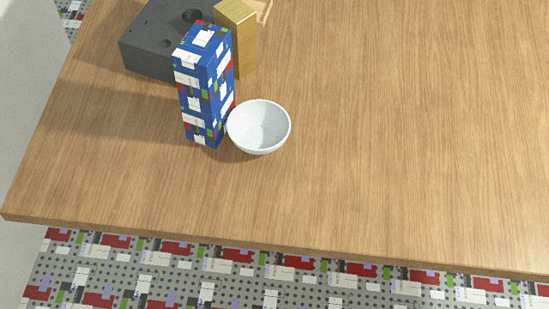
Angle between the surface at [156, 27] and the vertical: 90°
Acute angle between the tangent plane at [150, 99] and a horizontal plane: 0°
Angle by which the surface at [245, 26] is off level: 90°
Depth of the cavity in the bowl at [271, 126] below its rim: 4.0 cm
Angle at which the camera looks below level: 56°
